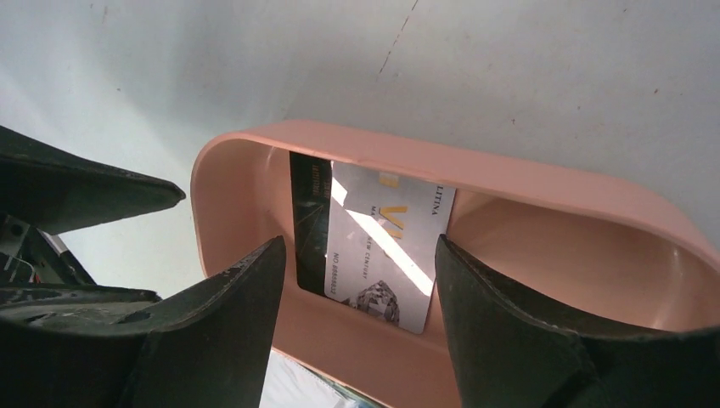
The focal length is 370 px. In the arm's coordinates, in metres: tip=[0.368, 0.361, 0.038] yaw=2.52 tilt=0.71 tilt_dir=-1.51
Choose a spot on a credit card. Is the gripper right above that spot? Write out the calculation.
Credit card: at (382, 246)
Going straight down, the gripper lands at: (379, 228)
Gap right in the image ≈ 0.001 m
Gap up in the image ≈ -0.009 m
Image right, in the arm's axes = (cos(yaw), sin(yaw)) = (cos(2.52), sin(2.52)) = (-0.813, 0.582)
Image up, in the arm's axes = (-sin(yaw), cos(yaw)) = (-0.582, -0.813)
Move = gap right × image right + gap up × image up = 0.001 × (-0.813, 0.582) + (-0.009) × (-0.582, -0.813) = (0.004, 0.008) m
Target = tip + move = (0.368, 0.361) + (0.004, 0.008) = (0.372, 0.369) m
Distance to move = √(0.004² + 0.008²) = 0.009 m
Lined up (within 0.02 m)? 0.009 < 0.02, so yes
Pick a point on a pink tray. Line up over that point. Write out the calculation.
Pink tray: at (475, 170)
Going straight down, the gripper lands at: (379, 228)
Gap right in the image ≈ 0.044 m
Gap up in the image ≈ 0.039 m
Image right, in the arm's axes = (cos(yaw), sin(yaw)) = (cos(2.52), sin(2.52)) = (-0.813, 0.582)
Image up, in the arm's axes = (-sin(yaw), cos(yaw)) = (-0.582, -0.813)
Move = gap right × image right + gap up × image up = 0.044 × (-0.813, 0.582) + 0.039 × (-0.582, -0.813) = (-0.058, -0.006) m
Target = tip + move = (0.368, 0.361) + (-0.058, -0.006) = (0.310, 0.355) m
Distance to move = √((-0.058)² + (-0.006)²) = 0.058 m
Lined up before moving (within 0.02 m)? 0.058 ≥ 0.02, so no
